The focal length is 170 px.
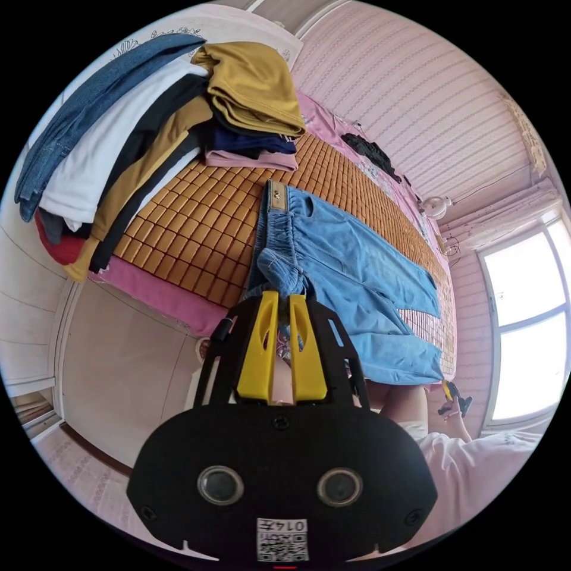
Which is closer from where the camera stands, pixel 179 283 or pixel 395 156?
pixel 179 283

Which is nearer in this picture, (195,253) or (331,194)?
(195,253)

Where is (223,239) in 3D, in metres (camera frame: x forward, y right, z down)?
(0.319, -0.130, -0.106)

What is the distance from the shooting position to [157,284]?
0.252m

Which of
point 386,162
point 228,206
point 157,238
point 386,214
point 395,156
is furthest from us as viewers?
point 395,156

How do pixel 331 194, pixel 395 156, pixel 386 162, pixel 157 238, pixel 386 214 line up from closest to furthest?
1. pixel 157 238
2. pixel 331 194
3. pixel 386 214
4. pixel 386 162
5. pixel 395 156

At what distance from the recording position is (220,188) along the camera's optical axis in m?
0.342

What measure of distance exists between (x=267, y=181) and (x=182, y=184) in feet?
0.726

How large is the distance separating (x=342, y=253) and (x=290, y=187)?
23.7 cm

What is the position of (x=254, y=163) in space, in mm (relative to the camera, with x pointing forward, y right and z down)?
(390, -93, -362)

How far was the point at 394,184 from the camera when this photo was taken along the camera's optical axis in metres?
1.067

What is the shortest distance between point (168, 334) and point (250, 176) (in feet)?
2.556

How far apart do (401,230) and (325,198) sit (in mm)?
597

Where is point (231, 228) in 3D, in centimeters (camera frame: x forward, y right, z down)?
(33.2, -11.9, -13.5)

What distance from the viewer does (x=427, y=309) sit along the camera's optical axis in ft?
2.395

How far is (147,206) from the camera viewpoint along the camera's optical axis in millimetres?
252

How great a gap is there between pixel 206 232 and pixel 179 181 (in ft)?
0.553

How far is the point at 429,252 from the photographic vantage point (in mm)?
1036

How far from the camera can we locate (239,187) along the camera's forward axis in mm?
366

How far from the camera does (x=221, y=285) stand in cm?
29.8

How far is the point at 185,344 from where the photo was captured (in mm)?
720

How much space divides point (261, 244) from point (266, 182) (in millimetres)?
206

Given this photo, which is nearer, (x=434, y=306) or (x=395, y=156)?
(x=434, y=306)
